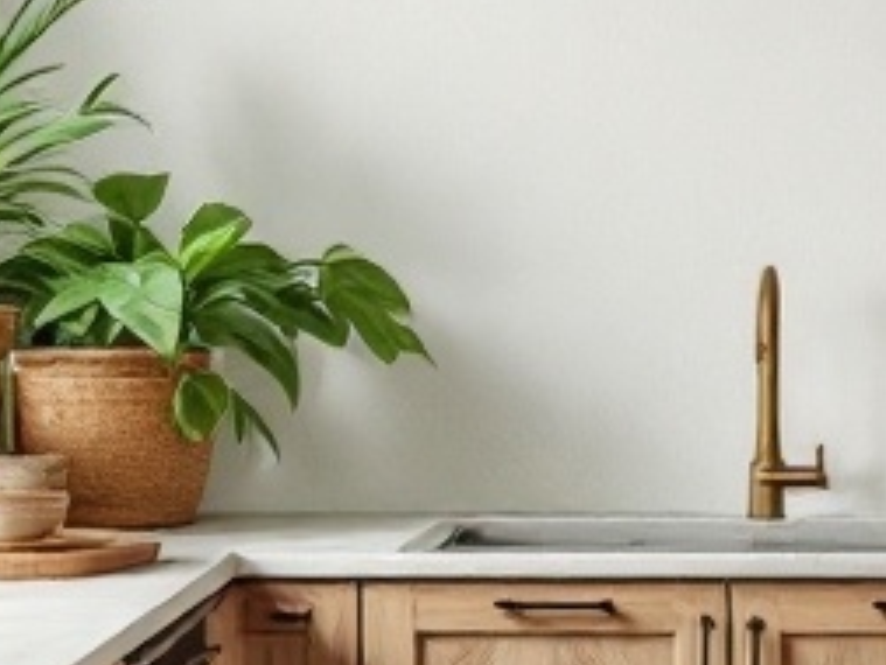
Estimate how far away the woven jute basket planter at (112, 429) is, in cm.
393.2
